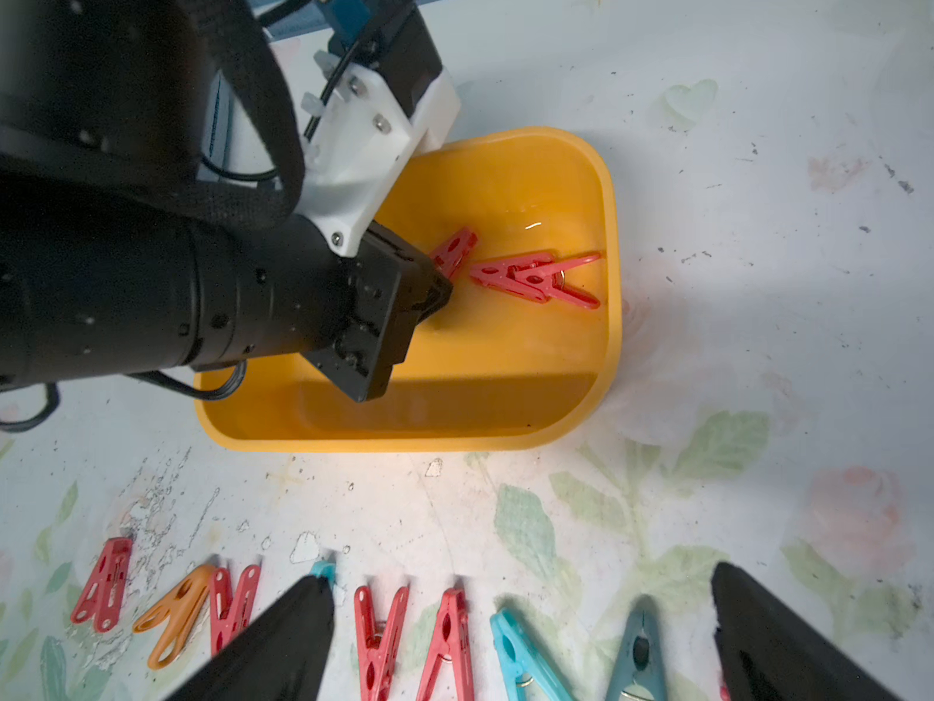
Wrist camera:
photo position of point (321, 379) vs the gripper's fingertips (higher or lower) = higher
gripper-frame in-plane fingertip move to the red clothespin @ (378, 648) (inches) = 3 to the left and 6 down
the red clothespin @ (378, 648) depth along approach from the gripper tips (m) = 0.07
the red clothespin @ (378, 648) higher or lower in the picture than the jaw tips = lower
